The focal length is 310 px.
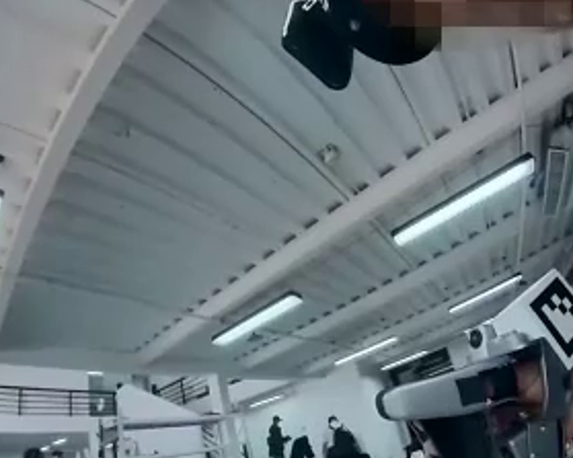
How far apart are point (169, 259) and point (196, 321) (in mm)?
1014

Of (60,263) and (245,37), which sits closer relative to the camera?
(245,37)

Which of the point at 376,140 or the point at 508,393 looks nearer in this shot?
the point at 508,393

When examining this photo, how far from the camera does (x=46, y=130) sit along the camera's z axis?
4.373 ft

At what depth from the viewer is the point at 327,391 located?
416.4cm

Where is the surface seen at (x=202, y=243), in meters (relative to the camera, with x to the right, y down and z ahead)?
(-0.668, 0.100, 2.443)

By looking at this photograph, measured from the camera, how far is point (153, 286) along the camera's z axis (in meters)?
2.658

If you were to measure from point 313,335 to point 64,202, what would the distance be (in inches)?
135.90

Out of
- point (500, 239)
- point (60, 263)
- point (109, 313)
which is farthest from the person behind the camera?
point (500, 239)

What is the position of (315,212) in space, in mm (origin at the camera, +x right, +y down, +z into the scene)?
(230, -134, 2574)

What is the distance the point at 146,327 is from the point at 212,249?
1.508m

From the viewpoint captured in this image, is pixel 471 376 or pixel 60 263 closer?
pixel 471 376

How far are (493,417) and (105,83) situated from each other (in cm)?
151.8

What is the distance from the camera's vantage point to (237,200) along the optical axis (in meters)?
2.210

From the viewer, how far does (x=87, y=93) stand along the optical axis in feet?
3.812

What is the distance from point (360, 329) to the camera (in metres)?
4.413

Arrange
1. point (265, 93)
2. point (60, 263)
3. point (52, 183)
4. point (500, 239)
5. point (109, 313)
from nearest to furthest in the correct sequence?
point (52, 183) → point (265, 93) → point (60, 263) → point (109, 313) → point (500, 239)

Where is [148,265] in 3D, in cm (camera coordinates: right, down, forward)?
(-114.5, 27.4, 243.0)

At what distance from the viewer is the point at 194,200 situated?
6.821ft

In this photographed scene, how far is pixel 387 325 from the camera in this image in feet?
14.922

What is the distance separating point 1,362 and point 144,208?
2.509m

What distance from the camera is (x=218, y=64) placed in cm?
148.9

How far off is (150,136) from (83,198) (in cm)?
60.9
